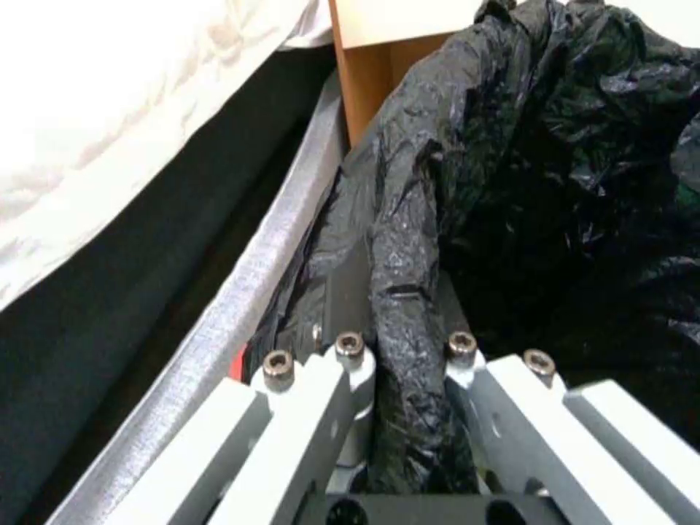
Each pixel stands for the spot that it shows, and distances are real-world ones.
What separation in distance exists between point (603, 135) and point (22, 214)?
341 millimetres

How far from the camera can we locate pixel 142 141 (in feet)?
1.01

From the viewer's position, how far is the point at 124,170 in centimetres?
29.3

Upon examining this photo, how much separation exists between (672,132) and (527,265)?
7.8cm

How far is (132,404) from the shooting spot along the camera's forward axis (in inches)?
14.47

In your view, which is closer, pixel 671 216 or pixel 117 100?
pixel 671 216

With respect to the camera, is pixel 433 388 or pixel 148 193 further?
pixel 148 193

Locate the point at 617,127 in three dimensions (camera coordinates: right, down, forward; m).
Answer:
(0.124, -0.047, 0.164)

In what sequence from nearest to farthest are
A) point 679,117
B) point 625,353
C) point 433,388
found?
point 433,388
point 679,117
point 625,353

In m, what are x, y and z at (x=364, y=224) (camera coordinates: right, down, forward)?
(0.005, -0.009, 0.121)

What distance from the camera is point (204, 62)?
371 millimetres

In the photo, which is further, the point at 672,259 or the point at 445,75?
the point at 672,259

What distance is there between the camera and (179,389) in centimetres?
36.3

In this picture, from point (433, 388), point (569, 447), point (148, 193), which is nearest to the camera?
point (569, 447)

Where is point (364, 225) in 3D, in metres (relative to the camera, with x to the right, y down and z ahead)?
(0.005, -0.009, 0.121)

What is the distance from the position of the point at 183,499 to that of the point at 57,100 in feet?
0.92

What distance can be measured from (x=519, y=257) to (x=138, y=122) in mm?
311

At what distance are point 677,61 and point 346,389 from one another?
176mm

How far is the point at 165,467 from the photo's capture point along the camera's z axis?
0.07 meters

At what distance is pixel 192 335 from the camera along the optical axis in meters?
0.40

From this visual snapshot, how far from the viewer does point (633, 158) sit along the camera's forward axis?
173 mm

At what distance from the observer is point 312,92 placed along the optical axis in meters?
0.71

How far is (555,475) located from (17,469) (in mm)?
402
